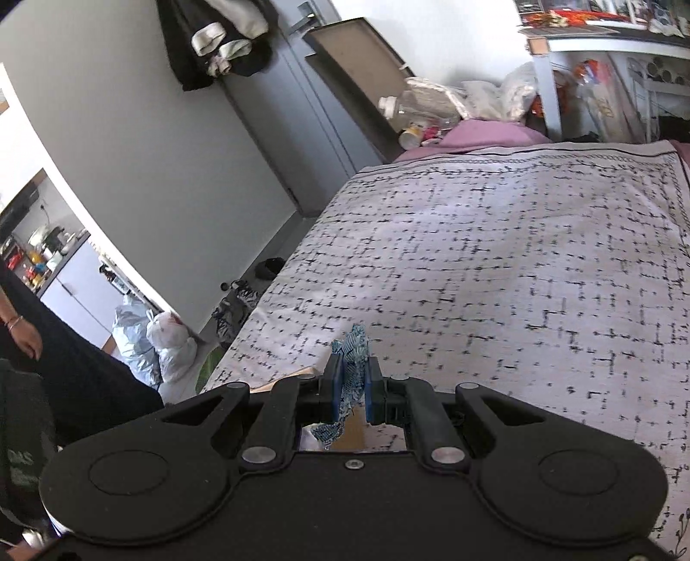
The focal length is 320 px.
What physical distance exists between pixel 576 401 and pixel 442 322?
0.19 m

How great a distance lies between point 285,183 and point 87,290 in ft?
5.57

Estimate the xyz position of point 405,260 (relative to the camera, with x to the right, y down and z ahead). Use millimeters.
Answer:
(79, -37, 493)

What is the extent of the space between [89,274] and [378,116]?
2.27 metres

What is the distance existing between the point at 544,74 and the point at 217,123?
145.7cm

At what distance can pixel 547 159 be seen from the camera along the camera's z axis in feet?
1.56

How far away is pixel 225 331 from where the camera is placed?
129.3 cm

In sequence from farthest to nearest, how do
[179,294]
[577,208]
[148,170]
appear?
[179,294] > [148,170] > [577,208]

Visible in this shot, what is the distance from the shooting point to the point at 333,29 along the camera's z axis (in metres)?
0.77

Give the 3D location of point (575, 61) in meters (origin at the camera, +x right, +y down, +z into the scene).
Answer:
(0.682, -0.688, 0.632)

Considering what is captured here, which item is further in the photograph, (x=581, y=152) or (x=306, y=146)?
(x=306, y=146)

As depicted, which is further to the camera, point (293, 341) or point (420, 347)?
point (293, 341)

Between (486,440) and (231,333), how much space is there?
1.37m

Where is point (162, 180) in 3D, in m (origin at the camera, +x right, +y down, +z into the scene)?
(-0.849, -0.459, 1.187)

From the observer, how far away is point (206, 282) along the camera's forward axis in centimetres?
142.3

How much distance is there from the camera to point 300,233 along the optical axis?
5.759ft

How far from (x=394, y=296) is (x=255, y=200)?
1.39 m

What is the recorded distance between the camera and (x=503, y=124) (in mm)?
641

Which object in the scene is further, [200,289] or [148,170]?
[200,289]

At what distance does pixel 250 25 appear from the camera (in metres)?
0.90

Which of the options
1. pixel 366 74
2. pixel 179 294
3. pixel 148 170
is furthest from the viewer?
pixel 179 294

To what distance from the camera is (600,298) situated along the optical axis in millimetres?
278

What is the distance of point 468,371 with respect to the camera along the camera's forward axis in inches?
12.33
